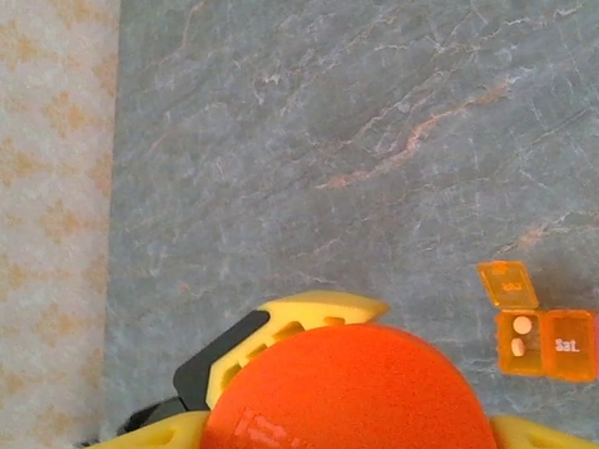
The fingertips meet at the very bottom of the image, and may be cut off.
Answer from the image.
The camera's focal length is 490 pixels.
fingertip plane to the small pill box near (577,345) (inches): 6.3
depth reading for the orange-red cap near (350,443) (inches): 3.0
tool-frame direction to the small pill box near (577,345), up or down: down
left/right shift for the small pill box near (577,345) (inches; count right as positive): 5.0
